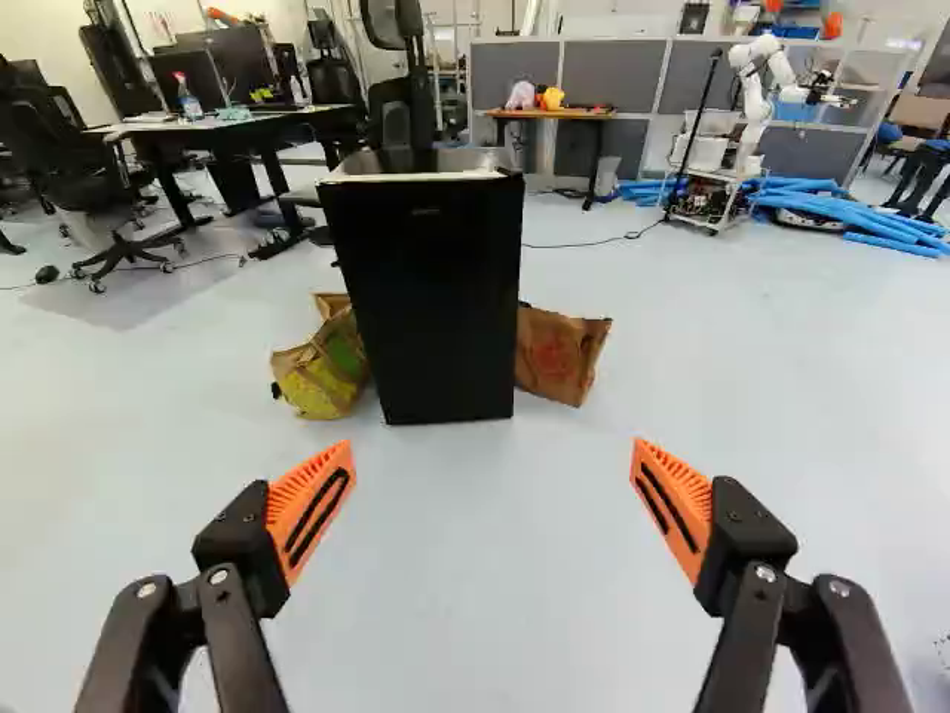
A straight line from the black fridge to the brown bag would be 578 mm long.
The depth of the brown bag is 1313 mm.
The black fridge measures 452 mm across.
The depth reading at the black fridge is 957 mm.
